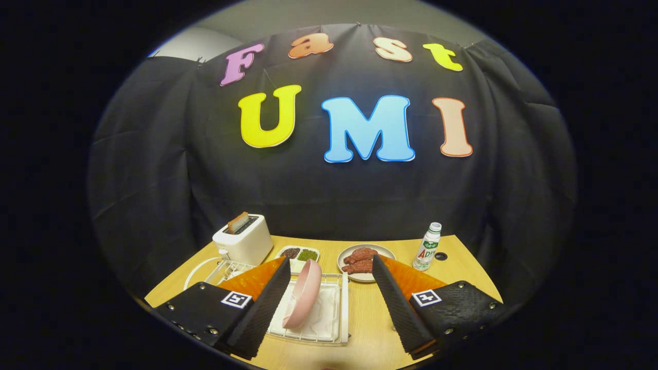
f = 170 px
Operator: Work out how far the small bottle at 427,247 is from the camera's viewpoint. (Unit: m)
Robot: It's about 0.415 meters away.
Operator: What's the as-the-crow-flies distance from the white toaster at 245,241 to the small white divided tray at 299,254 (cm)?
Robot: roughly 21.0 centimeters
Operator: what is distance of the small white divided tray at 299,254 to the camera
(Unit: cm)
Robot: The depth is 58.2 centimeters.
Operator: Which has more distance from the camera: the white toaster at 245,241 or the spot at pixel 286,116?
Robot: That's the spot at pixel 286,116.
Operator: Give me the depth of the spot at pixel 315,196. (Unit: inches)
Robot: I'd say 27.5 inches.
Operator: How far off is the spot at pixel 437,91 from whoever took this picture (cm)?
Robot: I'd say 49.2 centimeters.
